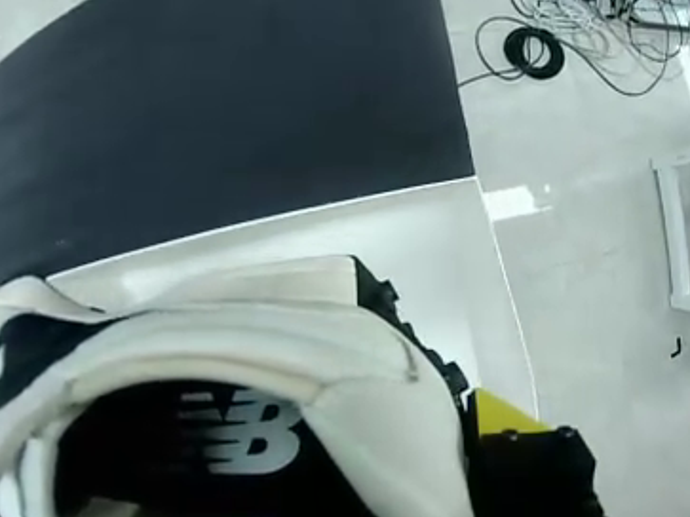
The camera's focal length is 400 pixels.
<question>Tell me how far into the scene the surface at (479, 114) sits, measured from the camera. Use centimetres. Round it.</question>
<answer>111</answer>
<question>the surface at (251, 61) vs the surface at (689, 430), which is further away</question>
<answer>surface at (689, 430)</answer>
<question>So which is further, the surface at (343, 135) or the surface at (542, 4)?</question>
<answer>surface at (542, 4)</answer>
